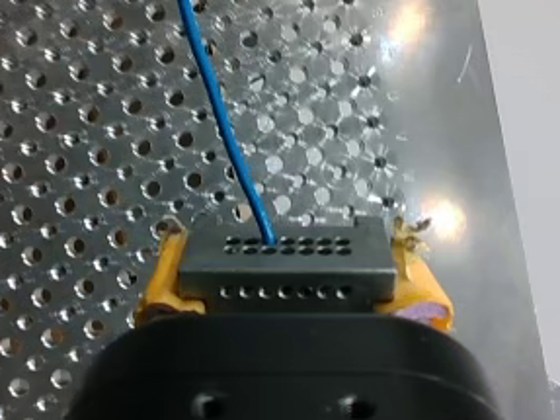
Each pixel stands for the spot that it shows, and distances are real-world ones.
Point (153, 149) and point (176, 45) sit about 0.049 m from each other.
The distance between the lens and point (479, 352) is 0.289 m.
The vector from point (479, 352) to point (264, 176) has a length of 0.138 m.
